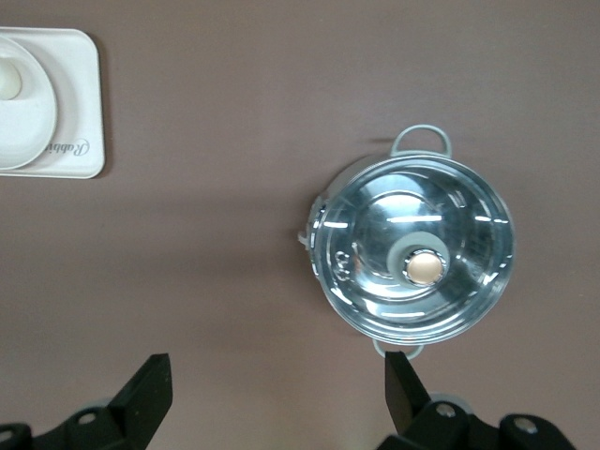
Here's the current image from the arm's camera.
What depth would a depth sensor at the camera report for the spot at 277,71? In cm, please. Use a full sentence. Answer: The spot at 277,71 has a depth from the camera of 53.7 centimetres.
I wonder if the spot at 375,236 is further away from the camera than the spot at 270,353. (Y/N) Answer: N
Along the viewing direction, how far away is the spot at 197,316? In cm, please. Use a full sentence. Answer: The spot at 197,316 appears at a camera distance of 62.0 centimetres.
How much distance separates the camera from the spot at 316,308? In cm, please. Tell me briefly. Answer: The depth at the spot at 316,308 is 60.5 centimetres.
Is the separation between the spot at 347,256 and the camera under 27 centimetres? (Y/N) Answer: N
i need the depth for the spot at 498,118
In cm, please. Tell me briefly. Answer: The depth of the spot at 498,118 is 53.1 centimetres.
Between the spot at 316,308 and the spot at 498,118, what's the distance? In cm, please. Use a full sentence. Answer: The 3D distance between the spot at 316,308 and the spot at 498,118 comes to 40.5 centimetres.
